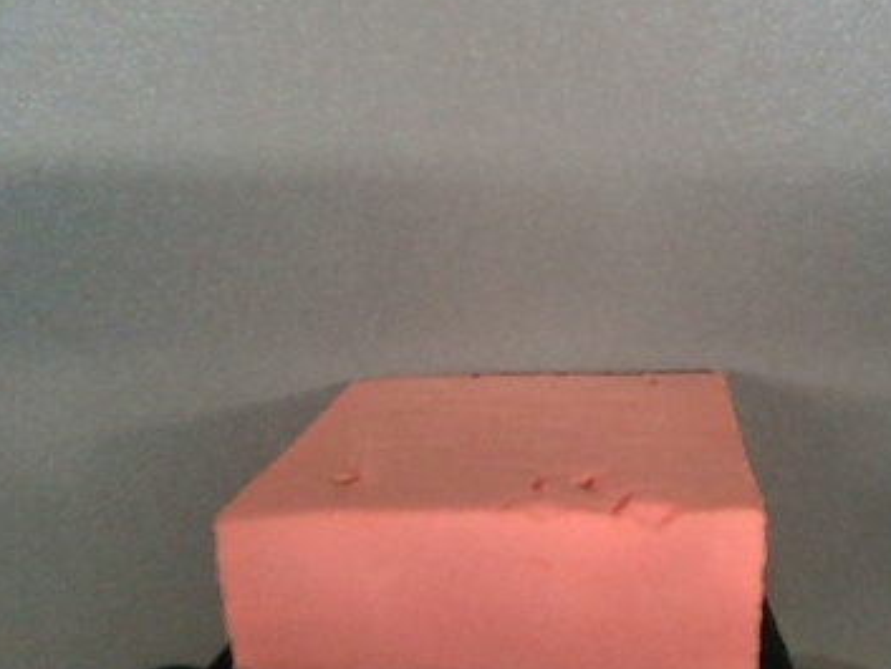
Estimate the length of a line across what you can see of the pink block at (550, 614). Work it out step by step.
True size ≈ 6.0 cm
Edges: (228, 614), (758, 614)
Size in pixels = 758 - 228 = 530 px
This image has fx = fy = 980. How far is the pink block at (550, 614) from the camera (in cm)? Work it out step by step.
Distance = focal length * true size / size in pixels = 980 * 6.0 / 530 = 11.1 cm
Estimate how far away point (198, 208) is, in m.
0.156
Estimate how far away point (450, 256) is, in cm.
15.9
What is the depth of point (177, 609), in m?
0.167
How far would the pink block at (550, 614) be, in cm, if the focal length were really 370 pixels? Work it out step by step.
Distance = focal length * true size / size in pixels = 370 * 6.0 / 530 = 4.2 cm
